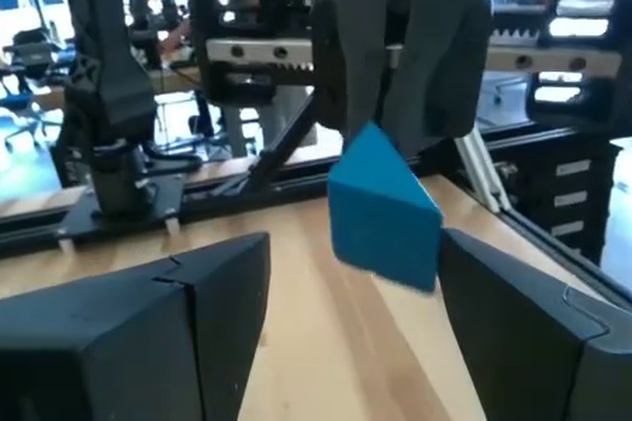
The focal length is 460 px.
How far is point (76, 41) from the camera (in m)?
0.420
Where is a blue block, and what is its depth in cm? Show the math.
Pixel: (383, 207)
Edge pixels: (377, 274), (392, 141)
Size in pixels = √((392 - 377)² + (274 - 141)²) = 134 px
True size ≈ 3.4 cm
Depth = focal length · true size / size in pixels = 460 · 3.4 / 134 = 11.7 cm
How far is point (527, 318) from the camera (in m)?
0.068
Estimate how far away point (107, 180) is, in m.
0.469
